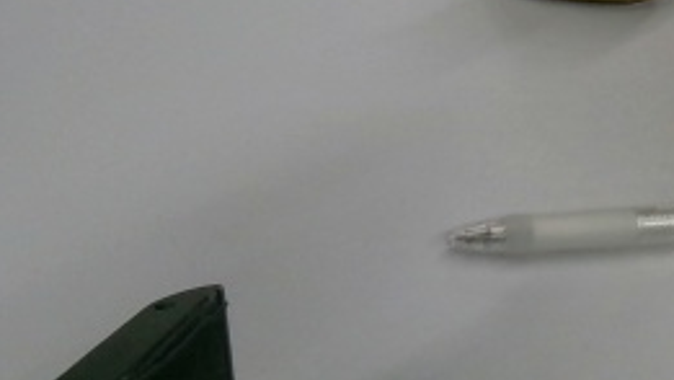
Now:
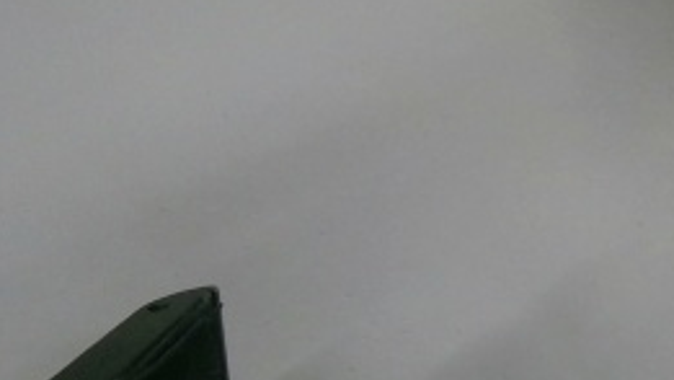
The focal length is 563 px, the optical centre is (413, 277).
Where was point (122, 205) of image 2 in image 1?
[66, 344]
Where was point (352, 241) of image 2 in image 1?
[293, 377]
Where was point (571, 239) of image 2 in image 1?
[514, 365]
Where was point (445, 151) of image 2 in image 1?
[391, 271]
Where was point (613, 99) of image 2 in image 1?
[563, 205]
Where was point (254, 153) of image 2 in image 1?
[199, 282]
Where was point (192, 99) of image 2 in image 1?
[141, 224]
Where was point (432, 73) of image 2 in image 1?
[382, 184]
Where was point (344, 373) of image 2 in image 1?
out of view
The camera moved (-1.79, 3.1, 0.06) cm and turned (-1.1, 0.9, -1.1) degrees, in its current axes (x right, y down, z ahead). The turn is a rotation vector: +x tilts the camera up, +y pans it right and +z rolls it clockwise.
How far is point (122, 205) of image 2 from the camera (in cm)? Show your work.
In image 1: (66, 344)
Lens distortion: small
Without the rotation = (66, 344) rotated by (1.1, -0.9, 1.1) degrees = (53, 327)
Shift in y = 327 - 205 = 122 px
Pixels from centre = 327 - 277 = 50 px
Depth = (focal length · move down - pixels from centre · move ahead) / shift = (563 · 3.1 - 50 · 0.06) / 122 = (1745.3 - 3) / 122 = 1742.3 / 122 = 14.3 cm
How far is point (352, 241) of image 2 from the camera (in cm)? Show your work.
In image 1: (293, 377)
Lens distortion: small
Without the rotation = (293, 377) rotated by (1.1, -0.9, 1.1) degrees = (282, 364)
Shift in y = 364 - 241 = 123 px
Pixels from centre = 364 - 277 = 87 px
Depth = (focal length · move down - pixels from centre · move ahead) / shift = (563 · 3.1 - 87 · 0.06) / 123 = (1745.3 - 5.22) / 123 = 1740.08 / 123 = 14.1 cm
